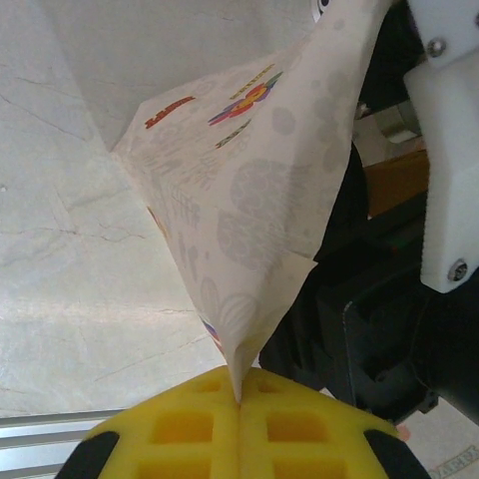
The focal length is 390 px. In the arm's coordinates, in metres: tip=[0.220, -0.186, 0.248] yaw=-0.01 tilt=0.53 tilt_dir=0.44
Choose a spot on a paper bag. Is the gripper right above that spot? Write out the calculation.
Paper bag: at (223, 187)
Where the gripper would land: (92, 226)
Offset right in the image ≈ 0.004 m
Offset up in the image ≈ 0.046 m
Image right, in the arm's axes = (cos(yaw), sin(yaw)) = (cos(-0.01), sin(-0.01)) = (1.000, -0.010)
Image up, in the arm's axes = (-sin(yaw), cos(yaw)) = (0.010, 1.000)
Move = offset right × image right + offset up × image up = 0.004 × (1.000, -0.010) + 0.046 × (0.010, 1.000) = (0.004, 0.046) m
New position = tip + move = (0.220, -0.186) + (0.004, 0.046) = (0.224, -0.140) m
Length of the move = √(0.004² + 0.046²) = 0.046 m
Lined up (within 0.02 m)? 0.046 ≥ 0.02, so no
